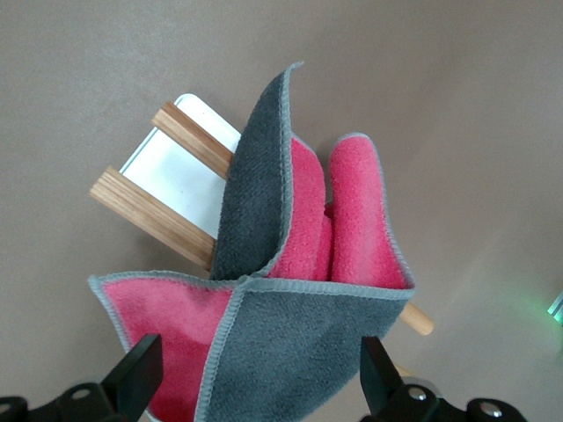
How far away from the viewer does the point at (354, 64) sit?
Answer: 30.1 cm.
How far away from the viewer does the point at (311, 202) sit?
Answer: 18.6 cm.
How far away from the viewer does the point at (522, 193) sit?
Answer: 40.4 cm.
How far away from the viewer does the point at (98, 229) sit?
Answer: 26.1 cm.
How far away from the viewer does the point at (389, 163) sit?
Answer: 33.3 cm.
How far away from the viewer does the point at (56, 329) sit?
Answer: 26.5 cm.
